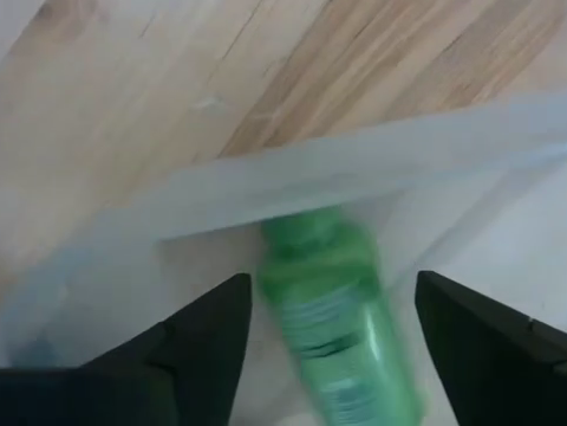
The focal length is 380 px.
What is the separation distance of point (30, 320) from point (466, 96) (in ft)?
0.525

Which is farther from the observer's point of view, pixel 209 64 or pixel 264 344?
pixel 264 344

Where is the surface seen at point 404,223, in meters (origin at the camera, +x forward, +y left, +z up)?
(0.134, -0.043, -0.004)

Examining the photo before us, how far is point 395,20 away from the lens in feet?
0.359

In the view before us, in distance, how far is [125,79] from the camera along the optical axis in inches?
4.14

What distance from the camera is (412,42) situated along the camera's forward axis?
11.2 centimetres

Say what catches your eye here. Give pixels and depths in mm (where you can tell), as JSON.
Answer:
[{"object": "green bottle", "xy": [330, 310], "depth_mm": 110}, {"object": "clear bin", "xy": [419, 130]}]

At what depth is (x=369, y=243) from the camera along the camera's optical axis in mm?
125

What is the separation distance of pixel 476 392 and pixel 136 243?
4.03 inches

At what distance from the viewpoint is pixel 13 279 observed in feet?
0.399

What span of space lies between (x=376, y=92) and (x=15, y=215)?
113 millimetres

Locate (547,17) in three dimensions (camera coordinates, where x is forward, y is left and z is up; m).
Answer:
(0.115, -0.083, 0.061)

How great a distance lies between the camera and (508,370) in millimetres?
65

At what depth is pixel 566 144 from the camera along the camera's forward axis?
0.430 feet

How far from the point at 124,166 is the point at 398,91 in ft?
0.280

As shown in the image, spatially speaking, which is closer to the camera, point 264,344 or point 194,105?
point 194,105

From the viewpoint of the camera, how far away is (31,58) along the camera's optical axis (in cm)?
10.0
